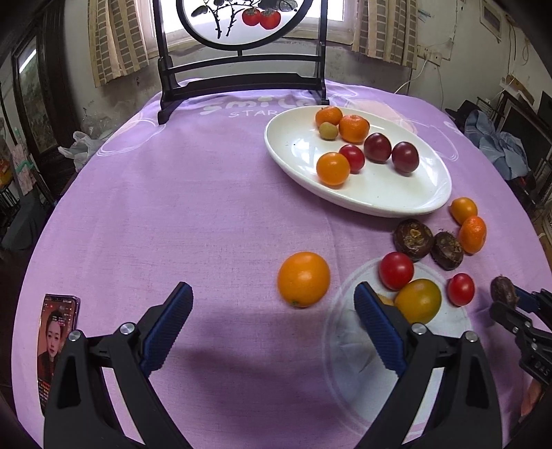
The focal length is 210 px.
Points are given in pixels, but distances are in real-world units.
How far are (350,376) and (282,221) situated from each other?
0.15 meters

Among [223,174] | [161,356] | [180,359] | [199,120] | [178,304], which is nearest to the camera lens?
[161,356]

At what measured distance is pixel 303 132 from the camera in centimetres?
29.4

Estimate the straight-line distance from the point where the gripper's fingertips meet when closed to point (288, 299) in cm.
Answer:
1.8

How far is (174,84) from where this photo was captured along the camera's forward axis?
38.0cm

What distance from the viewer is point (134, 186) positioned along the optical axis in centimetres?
23.2

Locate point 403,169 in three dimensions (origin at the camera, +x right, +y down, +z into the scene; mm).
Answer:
(168, -74, 228)

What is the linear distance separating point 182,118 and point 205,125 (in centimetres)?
8.7

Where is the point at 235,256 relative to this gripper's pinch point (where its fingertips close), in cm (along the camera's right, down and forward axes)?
(-3.2, -1.0, 4.7)

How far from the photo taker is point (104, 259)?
0.553ft

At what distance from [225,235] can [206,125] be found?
0.23 metres

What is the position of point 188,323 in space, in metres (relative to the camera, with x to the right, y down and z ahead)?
(-0.064, 0.073, 0.141)

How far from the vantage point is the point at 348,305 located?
150 mm

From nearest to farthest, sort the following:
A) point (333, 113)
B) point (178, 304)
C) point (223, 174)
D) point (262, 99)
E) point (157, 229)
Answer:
point (178, 304) < point (157, 229) < point (223, 174) < point (333, 113) < point (262, 99)

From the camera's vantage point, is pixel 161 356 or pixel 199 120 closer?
pixel 161 356

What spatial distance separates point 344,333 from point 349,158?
7.12 inches

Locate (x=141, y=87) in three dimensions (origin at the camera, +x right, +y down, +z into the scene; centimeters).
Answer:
(-72.3, -77.2, 81.1)

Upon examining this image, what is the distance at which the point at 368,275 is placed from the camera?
164 millimetres

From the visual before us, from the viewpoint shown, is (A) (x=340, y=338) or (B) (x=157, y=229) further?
(B) (x=157, y=229)

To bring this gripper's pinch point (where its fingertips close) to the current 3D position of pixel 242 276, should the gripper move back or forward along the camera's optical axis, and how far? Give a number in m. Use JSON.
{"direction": "forward", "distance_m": 0.036}

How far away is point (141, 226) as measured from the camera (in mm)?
194

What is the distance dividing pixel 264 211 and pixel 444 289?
198 millimetres

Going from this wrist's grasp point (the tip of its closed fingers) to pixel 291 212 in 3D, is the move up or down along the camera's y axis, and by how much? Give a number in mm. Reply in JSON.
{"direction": "up", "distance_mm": 49}

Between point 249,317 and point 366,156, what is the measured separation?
0.804 feet

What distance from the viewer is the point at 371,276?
6.42 inches

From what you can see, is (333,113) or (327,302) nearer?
(327,302)

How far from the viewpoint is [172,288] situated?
157mm
